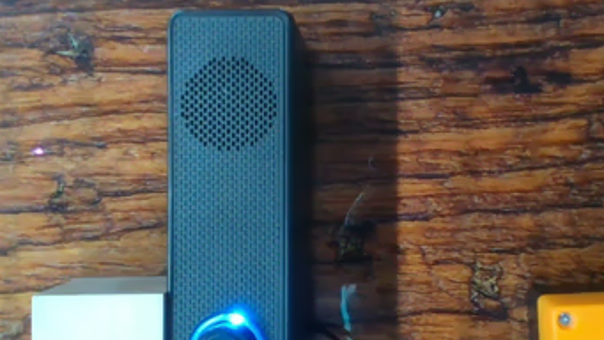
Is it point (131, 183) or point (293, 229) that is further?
point (131, 183)

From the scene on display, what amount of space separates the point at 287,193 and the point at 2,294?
0.579ft

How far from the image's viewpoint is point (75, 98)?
1.446 feet

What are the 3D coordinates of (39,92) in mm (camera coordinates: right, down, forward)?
(-137, -41, 443)

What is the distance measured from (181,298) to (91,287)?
0.048 meters

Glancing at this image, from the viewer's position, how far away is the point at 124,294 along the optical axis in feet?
1.245

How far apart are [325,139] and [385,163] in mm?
35

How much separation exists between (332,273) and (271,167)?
3.42 inches

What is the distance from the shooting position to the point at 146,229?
438mm

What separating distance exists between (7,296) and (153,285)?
0.095 meters

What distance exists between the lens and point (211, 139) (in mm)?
378

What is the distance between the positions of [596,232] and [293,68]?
186 mm

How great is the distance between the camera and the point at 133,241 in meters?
0.439

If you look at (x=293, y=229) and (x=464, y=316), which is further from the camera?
(x=464, y=316)

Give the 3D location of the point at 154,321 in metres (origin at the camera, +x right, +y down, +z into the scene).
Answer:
(-0.067, 0.069, 0.378)

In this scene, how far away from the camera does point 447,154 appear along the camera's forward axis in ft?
1.387

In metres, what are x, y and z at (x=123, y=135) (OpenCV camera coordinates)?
(-0.094, -0.018, 0.439)

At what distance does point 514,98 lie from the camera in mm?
419

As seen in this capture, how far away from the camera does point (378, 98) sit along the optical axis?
426mm

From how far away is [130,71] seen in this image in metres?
0.438
